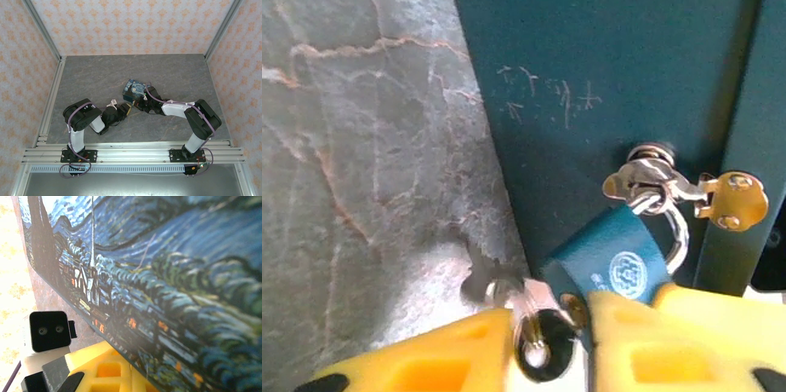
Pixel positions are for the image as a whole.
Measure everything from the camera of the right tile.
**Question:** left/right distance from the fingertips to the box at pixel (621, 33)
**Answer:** right 1.3 centimetres

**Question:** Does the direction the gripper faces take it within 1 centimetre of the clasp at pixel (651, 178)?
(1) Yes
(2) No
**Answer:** (2)

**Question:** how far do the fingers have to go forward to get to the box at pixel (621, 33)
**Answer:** 1.7 centimetres

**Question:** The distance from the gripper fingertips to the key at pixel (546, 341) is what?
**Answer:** 0.6 centimetres

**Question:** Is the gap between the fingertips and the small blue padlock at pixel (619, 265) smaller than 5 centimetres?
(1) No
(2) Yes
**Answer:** (2)

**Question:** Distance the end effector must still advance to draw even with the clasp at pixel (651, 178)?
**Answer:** 2.1 centimetres

